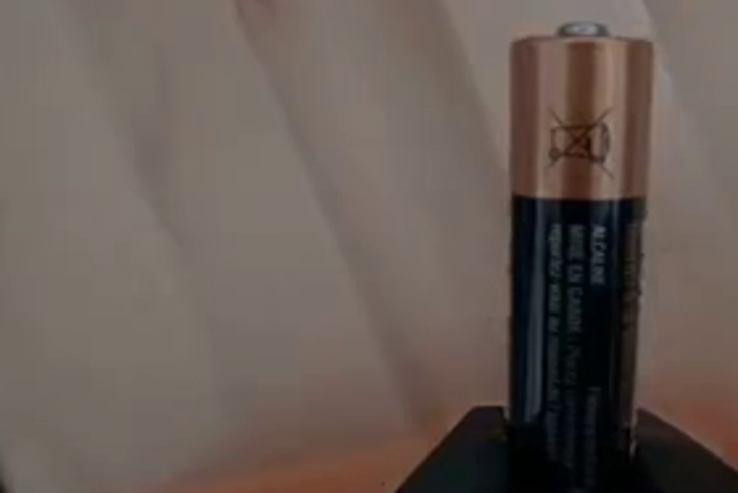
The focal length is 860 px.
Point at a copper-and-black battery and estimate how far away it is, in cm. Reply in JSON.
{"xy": [578, 262], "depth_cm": 8.3}
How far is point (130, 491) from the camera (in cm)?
24.2
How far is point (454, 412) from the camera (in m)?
0.214
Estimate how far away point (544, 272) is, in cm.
8.4
